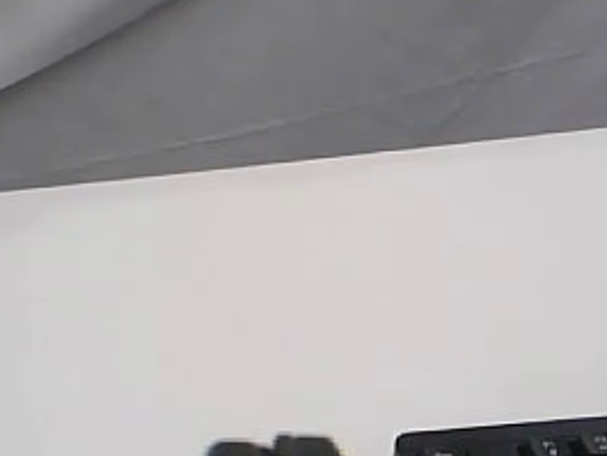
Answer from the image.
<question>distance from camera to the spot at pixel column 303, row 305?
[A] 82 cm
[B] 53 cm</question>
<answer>B</answer>
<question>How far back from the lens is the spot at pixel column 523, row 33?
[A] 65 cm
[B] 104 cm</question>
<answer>B</answer>
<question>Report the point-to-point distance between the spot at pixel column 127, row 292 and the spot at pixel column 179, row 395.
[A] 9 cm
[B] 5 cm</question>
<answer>A</answer>
